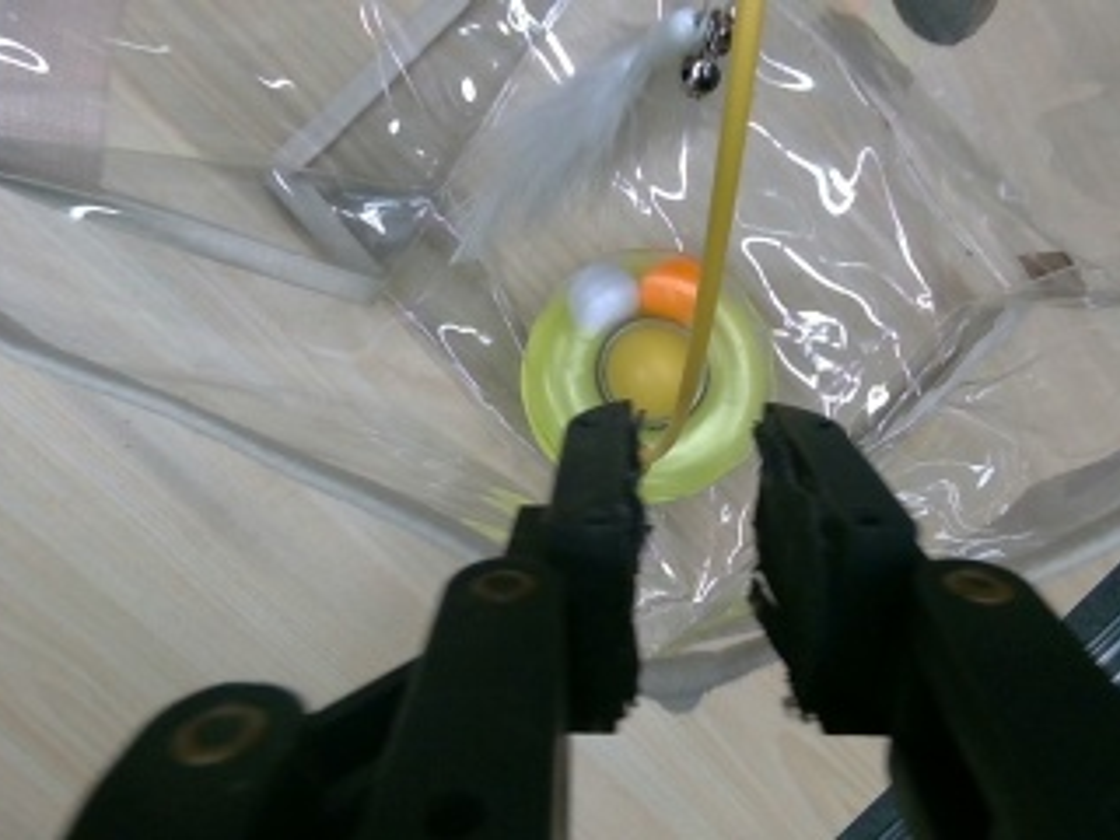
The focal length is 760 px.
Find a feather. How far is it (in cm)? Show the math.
Position in the image: (554, 145)
Edges: (550, 94), (602, 172)
Apparent size = √((602 − 550)² + (172 − 94)²) = 94 px
Real size ≈ 3.5 cm
Distance from the camera = focal length × real size ÷ apparent size = 760 × 3.5 ÷ 94 = 28.3 cm
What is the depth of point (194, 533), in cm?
29.4
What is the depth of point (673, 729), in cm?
32.9
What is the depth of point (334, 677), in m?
0.307
